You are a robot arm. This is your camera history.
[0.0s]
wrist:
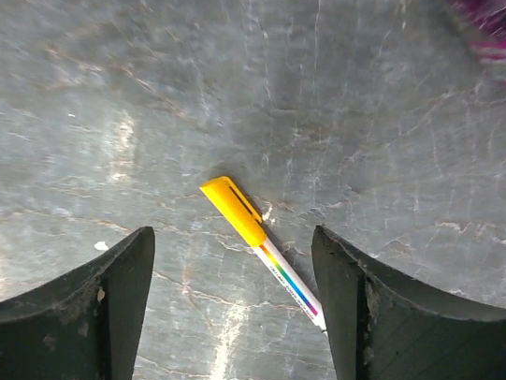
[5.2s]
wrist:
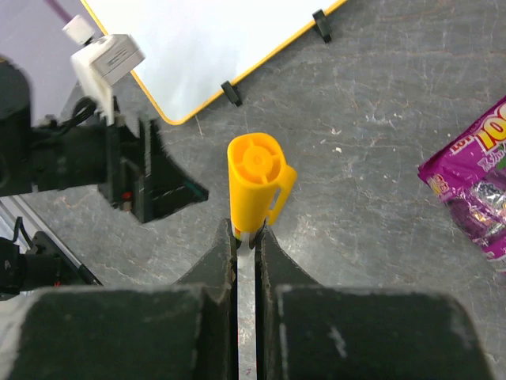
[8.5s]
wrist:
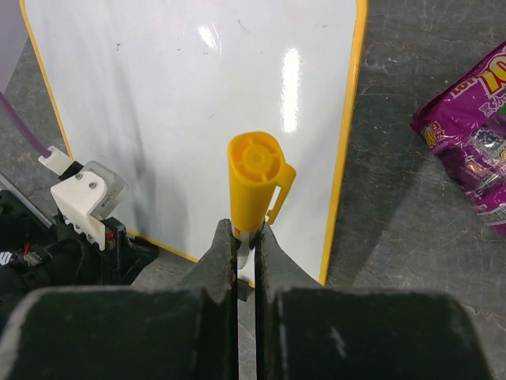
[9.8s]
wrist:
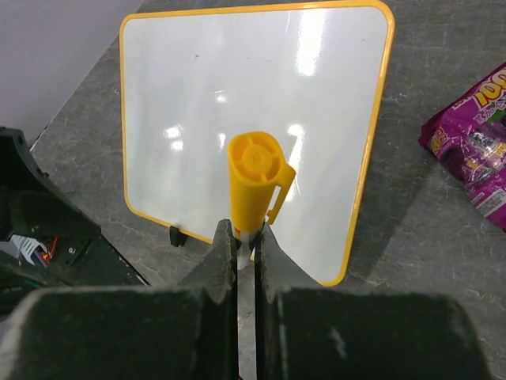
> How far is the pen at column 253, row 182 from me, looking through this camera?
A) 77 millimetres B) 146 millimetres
A
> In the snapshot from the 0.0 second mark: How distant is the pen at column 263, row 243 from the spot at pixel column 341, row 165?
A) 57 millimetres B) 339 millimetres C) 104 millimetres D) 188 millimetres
A
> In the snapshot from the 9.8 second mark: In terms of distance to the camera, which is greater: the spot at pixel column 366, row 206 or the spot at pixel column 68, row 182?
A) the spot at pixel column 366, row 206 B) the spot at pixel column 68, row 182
B
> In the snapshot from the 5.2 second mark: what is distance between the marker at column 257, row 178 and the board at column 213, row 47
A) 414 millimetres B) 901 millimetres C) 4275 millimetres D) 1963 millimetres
A
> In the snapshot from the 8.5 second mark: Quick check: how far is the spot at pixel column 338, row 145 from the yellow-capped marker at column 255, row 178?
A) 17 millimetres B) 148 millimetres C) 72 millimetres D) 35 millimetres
B
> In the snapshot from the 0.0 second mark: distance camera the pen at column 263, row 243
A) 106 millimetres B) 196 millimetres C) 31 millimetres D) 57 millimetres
B
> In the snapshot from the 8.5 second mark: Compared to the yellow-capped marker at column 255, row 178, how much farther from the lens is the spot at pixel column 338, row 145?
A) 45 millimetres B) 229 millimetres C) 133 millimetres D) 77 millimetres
C
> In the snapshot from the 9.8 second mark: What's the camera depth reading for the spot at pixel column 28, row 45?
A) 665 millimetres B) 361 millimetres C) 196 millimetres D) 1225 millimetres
A
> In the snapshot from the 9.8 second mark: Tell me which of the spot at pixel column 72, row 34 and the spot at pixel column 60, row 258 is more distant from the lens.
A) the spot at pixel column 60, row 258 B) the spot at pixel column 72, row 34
B
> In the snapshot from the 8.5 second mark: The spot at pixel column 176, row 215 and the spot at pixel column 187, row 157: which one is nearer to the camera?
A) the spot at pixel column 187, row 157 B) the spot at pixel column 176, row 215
A
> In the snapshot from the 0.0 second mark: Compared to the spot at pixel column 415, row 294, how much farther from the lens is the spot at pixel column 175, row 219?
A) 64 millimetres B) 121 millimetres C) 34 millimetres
B
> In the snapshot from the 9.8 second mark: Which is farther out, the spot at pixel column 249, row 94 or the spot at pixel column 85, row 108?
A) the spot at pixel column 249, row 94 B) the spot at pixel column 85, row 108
B
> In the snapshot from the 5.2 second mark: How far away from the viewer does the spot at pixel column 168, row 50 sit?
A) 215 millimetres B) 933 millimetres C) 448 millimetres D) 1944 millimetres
C
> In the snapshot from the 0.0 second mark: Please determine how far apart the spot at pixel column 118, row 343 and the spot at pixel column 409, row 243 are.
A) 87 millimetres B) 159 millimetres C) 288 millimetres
B
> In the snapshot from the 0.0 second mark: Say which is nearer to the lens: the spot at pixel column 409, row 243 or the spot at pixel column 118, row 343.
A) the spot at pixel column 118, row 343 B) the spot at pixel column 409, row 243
A
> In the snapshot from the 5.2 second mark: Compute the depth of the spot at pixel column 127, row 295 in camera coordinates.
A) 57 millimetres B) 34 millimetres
B
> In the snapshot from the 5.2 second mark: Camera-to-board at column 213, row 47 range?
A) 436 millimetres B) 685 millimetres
A
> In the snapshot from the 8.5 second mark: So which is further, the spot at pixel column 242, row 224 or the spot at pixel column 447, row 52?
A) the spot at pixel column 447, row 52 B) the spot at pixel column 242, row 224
A
